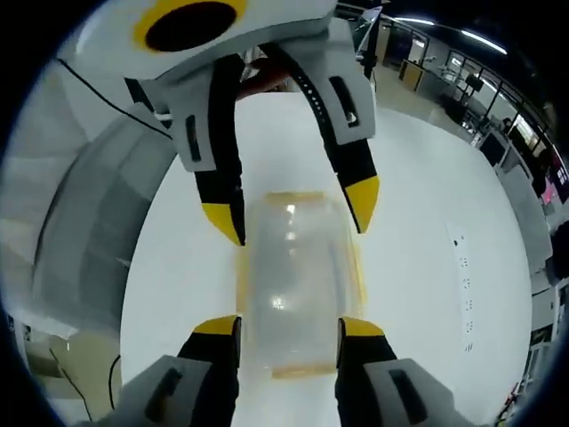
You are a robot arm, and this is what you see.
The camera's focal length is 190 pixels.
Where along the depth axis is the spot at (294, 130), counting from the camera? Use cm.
Its depth is about 37.7 cm.
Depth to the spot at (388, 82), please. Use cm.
Close to 260.9 cm.
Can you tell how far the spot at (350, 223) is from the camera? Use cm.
I'd estimate 27.0 cm.
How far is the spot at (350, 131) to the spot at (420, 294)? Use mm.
I get 265 mm.
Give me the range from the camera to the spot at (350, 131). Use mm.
Depth: 76 mm.
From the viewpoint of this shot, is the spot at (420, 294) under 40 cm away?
yes
